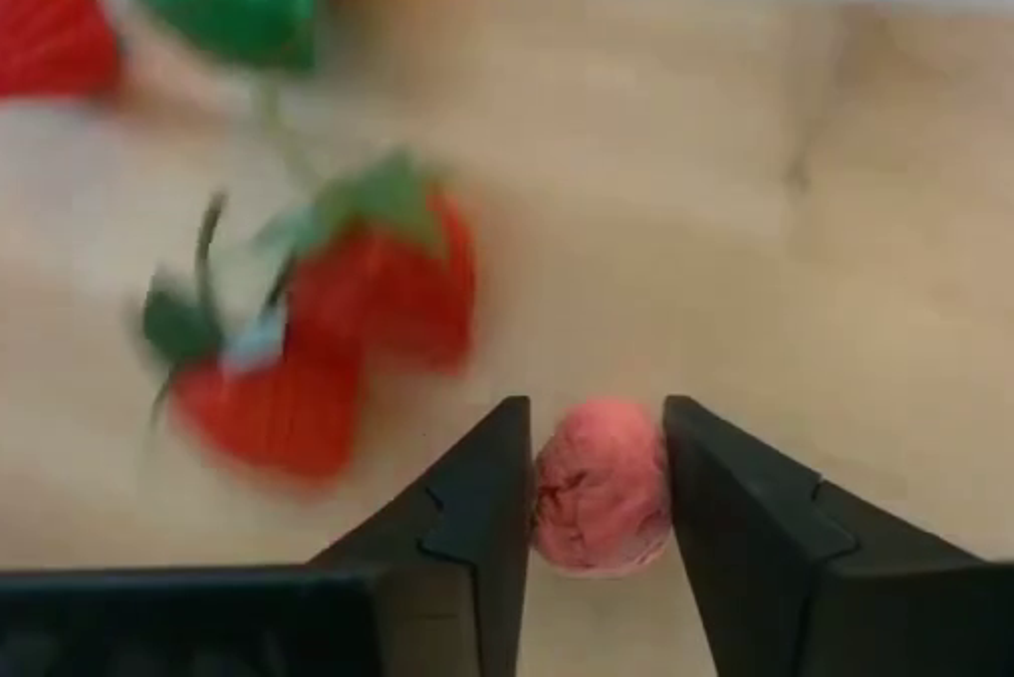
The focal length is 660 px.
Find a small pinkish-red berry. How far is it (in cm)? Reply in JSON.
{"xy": [599, 487], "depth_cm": 9.8}
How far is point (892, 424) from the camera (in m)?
0.109
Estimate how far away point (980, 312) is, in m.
0.106
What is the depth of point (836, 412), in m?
0.111
